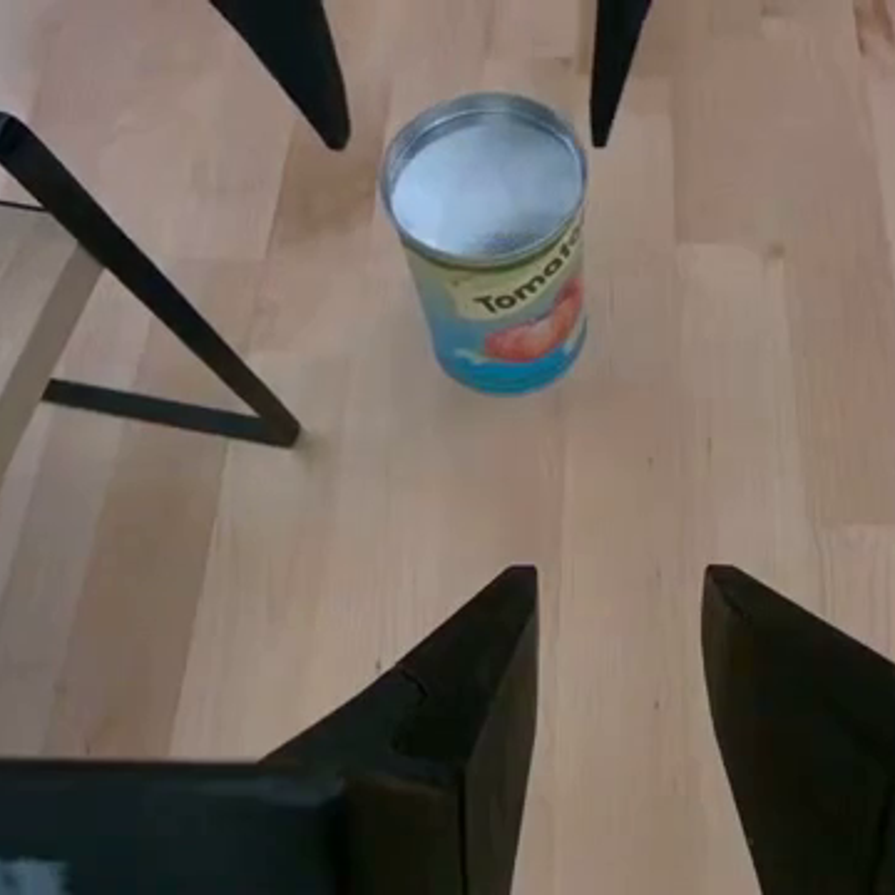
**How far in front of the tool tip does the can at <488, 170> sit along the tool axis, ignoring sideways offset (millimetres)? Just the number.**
176

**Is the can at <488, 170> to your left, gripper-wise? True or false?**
true

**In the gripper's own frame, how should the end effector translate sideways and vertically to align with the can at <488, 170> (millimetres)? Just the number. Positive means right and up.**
(-28, 54)

